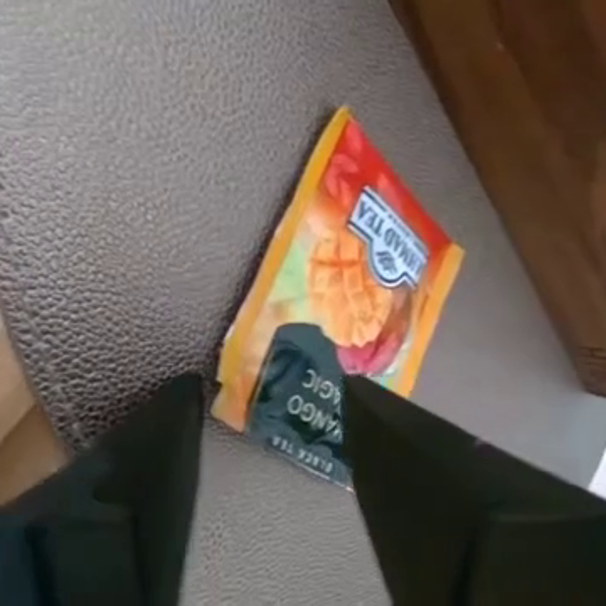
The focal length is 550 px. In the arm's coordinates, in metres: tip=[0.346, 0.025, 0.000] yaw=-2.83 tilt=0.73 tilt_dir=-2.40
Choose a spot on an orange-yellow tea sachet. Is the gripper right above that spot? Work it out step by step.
Orange-yellow tea sachet: at (345, 320)
Going straight down, the gripper lands at: (257, 398)
Offset right in the image ≈ 0.025 m
Offset up in the image ≈ 0.015 m
Image right, in the arm's axes = (cos(yaw), sin(yaw)) = (cos(-2.83), sin(-2.83)) = (-0.952, -0.307)
Image up, in the arm's axes = (-sin(yaw), cos(yaw)) = (0.307, -0.952)
Move = offset right × image right + offset up × image up = 0.025 × (-0.952, -0.307) + 0.015 × (0.307, -0.952) = (-0.019, -0.022) m
New position = tip + move = (0.346, 0.025) + (-0.019, -0.022) = (0.327, 0.003) m
Distance to move = √((-0.019)² + (-0.022)²) = 0.029 m
Lined up (within 0.02 m)? 0.029 ≥ 0.02, so no
